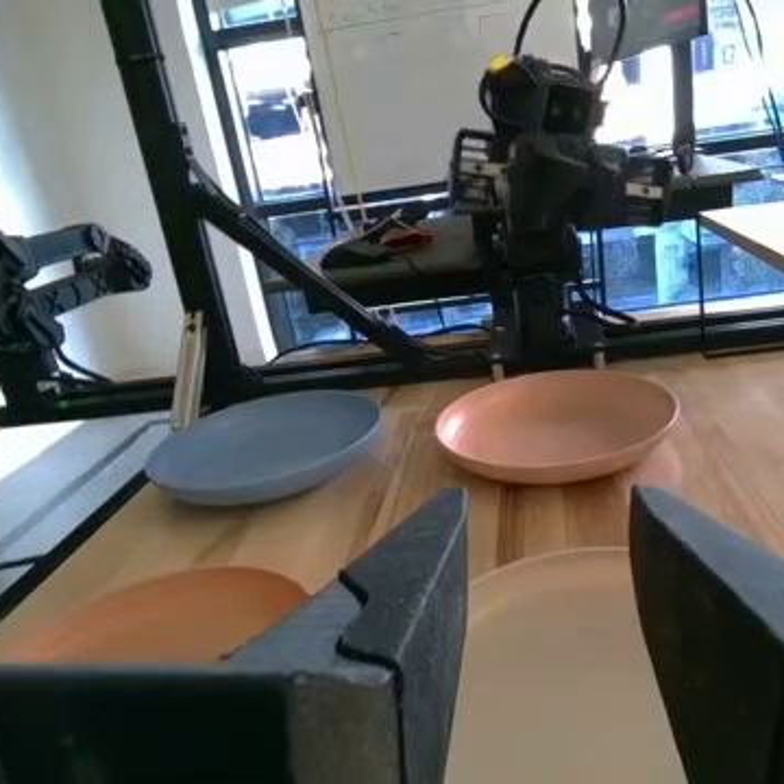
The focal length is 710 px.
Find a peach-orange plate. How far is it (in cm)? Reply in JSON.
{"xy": [543, 427], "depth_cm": 61.7}
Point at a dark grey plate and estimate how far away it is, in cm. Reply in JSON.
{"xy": [258, 454], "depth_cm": 64.2}
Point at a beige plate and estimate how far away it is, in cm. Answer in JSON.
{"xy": [562, 715], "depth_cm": 31.6}
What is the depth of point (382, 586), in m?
0.07
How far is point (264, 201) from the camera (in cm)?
333.0
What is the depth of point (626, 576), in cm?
40.4
